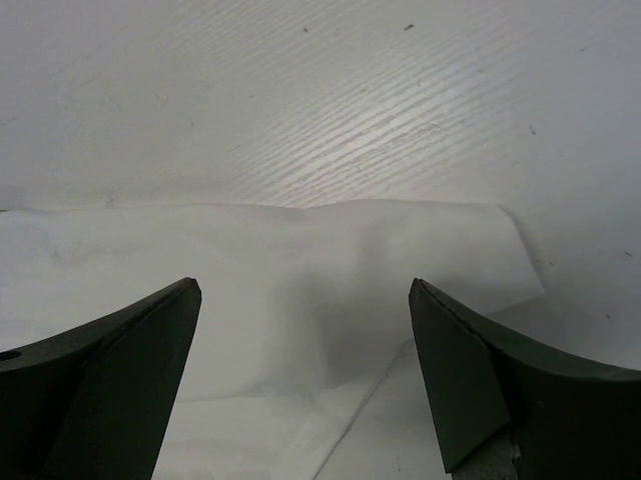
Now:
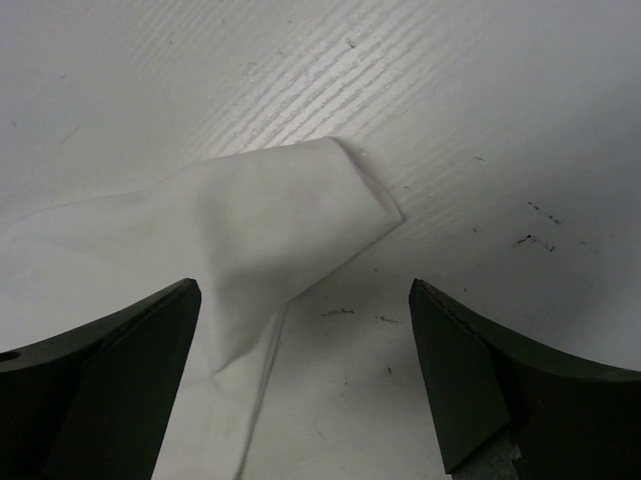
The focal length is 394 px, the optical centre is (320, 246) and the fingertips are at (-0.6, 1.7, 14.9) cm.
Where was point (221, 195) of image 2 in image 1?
[386, 232]
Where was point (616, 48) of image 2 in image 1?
out of view
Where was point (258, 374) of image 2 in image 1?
[359, 399]
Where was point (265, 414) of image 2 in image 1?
[350, 438]
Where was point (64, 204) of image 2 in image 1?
[216, 204]
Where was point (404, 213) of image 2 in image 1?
[545, 286]
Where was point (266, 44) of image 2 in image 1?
[453, 112]
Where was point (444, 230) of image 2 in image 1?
[580, 311]
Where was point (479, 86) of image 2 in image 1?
out of view
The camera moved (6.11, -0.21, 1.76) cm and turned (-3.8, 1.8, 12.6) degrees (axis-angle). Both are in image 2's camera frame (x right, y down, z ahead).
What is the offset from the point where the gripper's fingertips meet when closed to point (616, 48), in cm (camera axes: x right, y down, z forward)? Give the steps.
Same point in image 1: out of view, so can't triangulate
Estimated depth: about 13.0 cm
Right of the camera = (x - centre x) * depth / focal length = (616 - 320) * 13.0 / 394 = 9.8 cm
Down from the camera = (y - centre y) * depth / focal length = (48 - 246) * 13.0 / 394 = -6.5 cm
Offset = (right, down, depth) - fingertips = (9.8, -6.5, 13.0) - (-0.6, 1.7, 14.9) = (10.4, -8.2, -1.9) cm
Between the fingers? no
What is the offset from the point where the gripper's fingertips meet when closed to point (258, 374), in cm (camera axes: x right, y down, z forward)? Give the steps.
Same point in image 1: (359, 399)
Lens distortion: small
With the camera's turn undone = (359, 399) rotated by (3.8, -1.8, -12.6) degrees = (375, 359)
Disparity in x = 375 - 258 = 117 px
Pixels from centre = 375 - 320 = 55 px
Depth = (focal length * move right - pixels from centre * move ahead) / disparity = (394 * 6.11 - 55 * 1.76) / 117 = (2407.34 - 96.8) / 117 = 2310.54 / 117 = 19.7 cm
Right of the camera = (x - centre x) * depth / focal length = (258 - 320) * 19.7 / 394 = -3.1 cm
Down from the camera = (y - centre y) * depth / focal length = (374 - 246) * 19.7 / 394 = 6.4 cm
Offset = (right, down, depth) - fingertips = (-3.1, 6.4, 19.7) - (-0.6, 1.7, 14.9) = (-2.5, 4.7, 4.8) cm
Between the fingers? no
